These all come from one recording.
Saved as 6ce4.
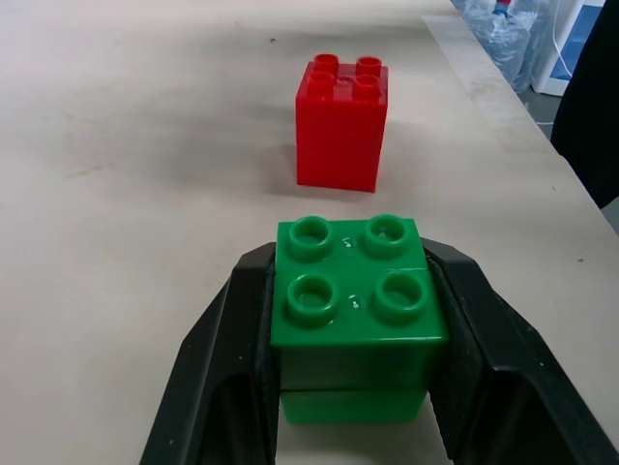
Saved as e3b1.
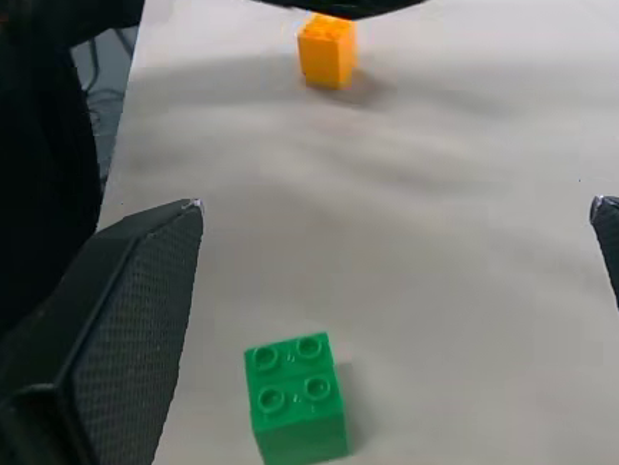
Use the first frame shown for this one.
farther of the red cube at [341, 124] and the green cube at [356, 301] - The red cube.
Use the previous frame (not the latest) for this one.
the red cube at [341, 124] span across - 3.1 centimetres.
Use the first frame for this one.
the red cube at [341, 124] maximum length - 4.8 centimetres.
